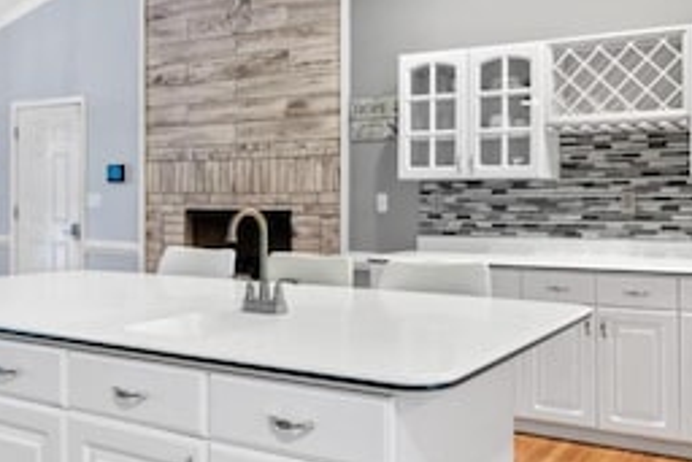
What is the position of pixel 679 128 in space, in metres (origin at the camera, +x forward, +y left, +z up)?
(3.74, -1.67, 0.51)

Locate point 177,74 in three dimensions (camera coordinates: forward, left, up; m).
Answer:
(6.02, 1.27, 1.20)

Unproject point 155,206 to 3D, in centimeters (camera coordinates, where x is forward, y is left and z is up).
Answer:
(618, 146, 20)

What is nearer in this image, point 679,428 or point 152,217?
point 679,428

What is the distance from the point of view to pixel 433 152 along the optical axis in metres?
4.38

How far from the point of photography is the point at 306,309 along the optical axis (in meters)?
2.17

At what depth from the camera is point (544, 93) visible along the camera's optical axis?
155 inches

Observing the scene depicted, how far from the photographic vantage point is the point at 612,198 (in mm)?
4093

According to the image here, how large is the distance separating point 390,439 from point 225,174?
4.54 m

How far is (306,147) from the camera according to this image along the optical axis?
17.5 feet

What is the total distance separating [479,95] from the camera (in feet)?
13.7

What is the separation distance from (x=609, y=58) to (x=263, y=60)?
2601mm

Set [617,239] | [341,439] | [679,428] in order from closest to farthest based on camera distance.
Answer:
[341,439] → [679,428] → [617,239]

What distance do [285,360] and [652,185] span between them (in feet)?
10.0

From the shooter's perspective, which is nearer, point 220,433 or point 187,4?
point 220,433

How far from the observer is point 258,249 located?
2147 millimetres

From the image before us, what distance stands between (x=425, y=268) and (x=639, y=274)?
133 centimetres

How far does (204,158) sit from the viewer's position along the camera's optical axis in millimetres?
5876

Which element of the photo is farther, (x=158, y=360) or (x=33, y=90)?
(x=33, y=90)

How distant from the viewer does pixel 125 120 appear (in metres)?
6.38

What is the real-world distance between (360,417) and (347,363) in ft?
0.33

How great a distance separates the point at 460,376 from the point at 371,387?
0.17 metres

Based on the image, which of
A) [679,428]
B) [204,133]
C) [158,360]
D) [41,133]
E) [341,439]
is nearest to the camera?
[341,439]
